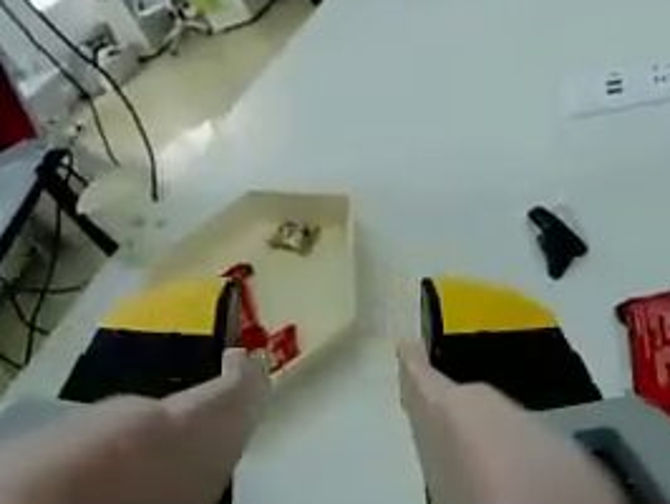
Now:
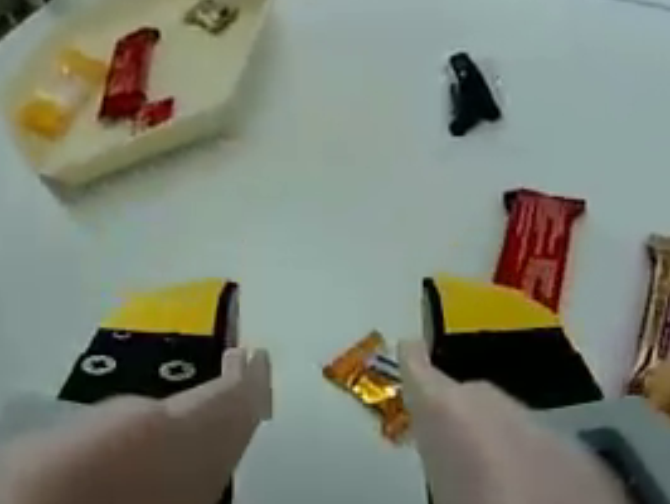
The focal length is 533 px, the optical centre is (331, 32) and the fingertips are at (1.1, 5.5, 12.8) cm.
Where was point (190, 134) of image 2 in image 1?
[323, 355]
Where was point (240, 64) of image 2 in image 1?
[351, 281]
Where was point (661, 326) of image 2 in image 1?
out of view
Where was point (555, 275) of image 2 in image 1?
out of view
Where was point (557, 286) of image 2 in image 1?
out of view
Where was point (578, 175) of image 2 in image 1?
[666, 266]
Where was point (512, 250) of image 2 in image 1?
[639, 351]
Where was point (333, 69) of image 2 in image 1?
[428, 257]
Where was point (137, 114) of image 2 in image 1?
[266, 348]
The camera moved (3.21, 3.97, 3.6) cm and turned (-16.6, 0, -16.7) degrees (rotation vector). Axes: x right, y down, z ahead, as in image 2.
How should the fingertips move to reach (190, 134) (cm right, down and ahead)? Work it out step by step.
Same point in image 1: (323, 355)
Lens distortion: too large to triangulate
Depth by eye ~ 28.1 cm
Right of the camera ~ -7.7 cm
Down from the camera ~ 5.6 cm
From the fingertips = (right, down, depth) - fingertips = (-7.7, 5.6, 28.1) - (1.1, 5.5, 12.8) = (-8.8, 0.1, 15.3) cm
Between the fingers? no
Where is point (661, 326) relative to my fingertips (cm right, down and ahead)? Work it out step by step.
Same point in image 1: out of view, so can't triangulate
Depth by eye ~ 14.2 cm
Right of the camera ~ 11.8 cm
Down from the camera ~ 10.5 cm
From the fingertips = (right, down, depth) - fingertips = (11.8, 10.5, 14.2) - (1.1, 5.5, 12.8) = (10.7, 5.0, 1.4) cm
Between the fingers? no
